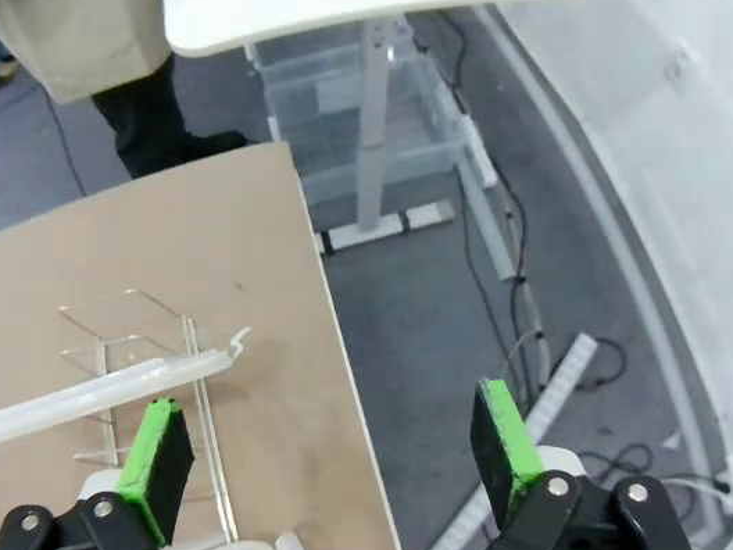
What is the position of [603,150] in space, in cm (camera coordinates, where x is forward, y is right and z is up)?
(147.0, 76.0, 40.0)

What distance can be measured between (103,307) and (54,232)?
4.31 inches

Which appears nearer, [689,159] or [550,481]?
[550,481]

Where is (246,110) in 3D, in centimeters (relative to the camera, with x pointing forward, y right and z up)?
(160.9, -39.8, 55.6)

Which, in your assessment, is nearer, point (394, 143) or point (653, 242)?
point (653, 242)

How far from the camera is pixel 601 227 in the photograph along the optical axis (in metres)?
1.48

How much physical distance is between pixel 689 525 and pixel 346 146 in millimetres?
1559

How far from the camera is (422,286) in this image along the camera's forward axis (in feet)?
4.54

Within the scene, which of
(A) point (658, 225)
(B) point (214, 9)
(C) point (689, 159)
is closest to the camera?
(B) point (214, 9)

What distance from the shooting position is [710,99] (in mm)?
952

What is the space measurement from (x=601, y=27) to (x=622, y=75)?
16.0 centimetres

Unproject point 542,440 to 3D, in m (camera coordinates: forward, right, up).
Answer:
(1.241, 0.470, -0.436)

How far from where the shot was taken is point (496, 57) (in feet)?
5.71

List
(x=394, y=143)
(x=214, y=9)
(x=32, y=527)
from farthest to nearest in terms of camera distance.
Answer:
1. (x=394, y=143)
2. (x=214, y=9)
3. (x=32, y=527)

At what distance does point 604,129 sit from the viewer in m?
1.43

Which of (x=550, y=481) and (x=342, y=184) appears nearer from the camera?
(x=550, y=481)

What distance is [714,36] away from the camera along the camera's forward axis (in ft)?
2.82

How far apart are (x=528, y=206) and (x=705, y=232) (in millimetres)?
557

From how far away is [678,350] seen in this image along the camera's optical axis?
1.31 meters

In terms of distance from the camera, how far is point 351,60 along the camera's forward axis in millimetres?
1545

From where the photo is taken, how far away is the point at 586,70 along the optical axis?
4.593ft

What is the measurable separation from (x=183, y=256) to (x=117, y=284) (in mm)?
69

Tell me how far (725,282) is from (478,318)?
2.260 ft
